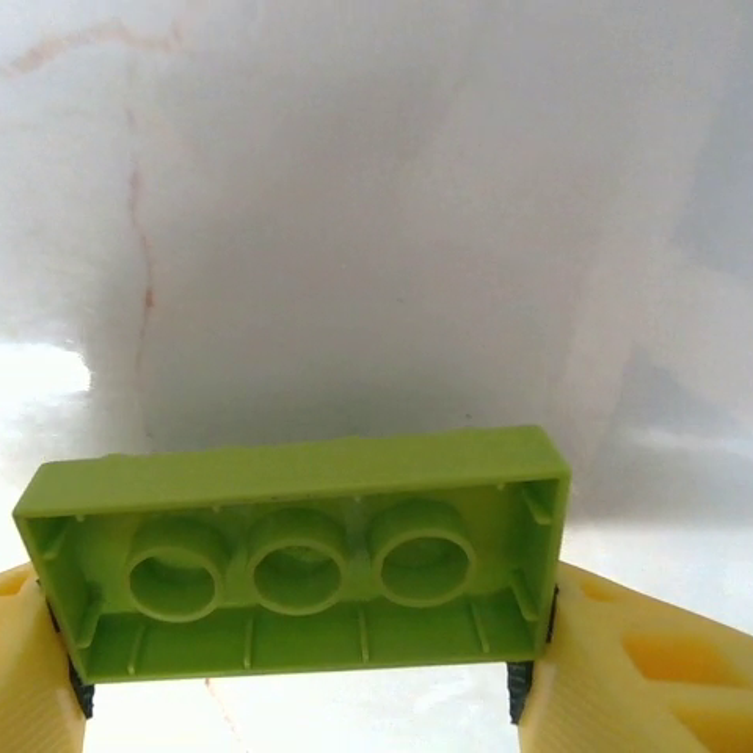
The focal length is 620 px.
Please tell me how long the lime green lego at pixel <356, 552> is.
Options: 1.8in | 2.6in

2.6in

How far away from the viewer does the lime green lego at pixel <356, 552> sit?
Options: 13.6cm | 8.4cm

8.4cm

